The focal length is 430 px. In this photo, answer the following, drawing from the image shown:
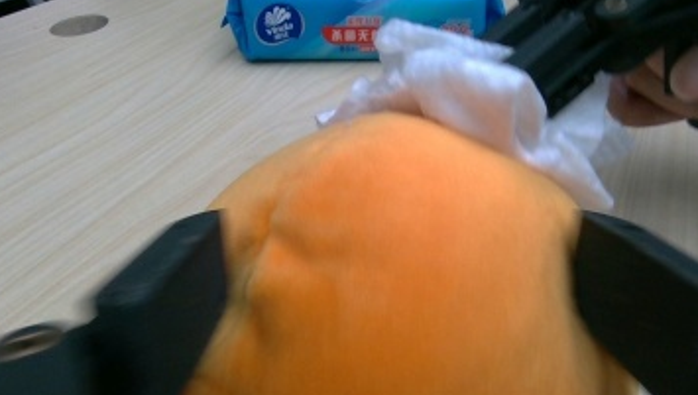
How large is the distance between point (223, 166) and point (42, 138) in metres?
0.126

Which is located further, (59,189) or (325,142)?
(59,189)

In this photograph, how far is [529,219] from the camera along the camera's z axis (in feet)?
0.290

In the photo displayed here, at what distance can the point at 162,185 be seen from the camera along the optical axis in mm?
239

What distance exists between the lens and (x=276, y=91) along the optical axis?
0.308 metres

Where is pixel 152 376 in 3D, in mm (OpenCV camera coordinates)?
(-28, 26, 61)

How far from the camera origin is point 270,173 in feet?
0.329

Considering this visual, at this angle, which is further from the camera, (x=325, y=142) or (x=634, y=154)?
(x=634, y=154)

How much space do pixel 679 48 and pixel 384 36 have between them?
90 millimetres

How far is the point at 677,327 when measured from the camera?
6.4 cm

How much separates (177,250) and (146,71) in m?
0.311

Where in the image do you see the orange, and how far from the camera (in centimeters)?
(386, 283), 8.0 centimeters

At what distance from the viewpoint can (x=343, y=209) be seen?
8.7 cm

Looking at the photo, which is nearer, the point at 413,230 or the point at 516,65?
the point at 413,230

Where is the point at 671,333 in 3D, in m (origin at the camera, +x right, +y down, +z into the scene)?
(0.051, 0.021, 0.065)

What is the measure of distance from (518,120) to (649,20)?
44 mm

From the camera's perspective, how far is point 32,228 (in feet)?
0.717

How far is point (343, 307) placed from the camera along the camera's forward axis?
80 mm
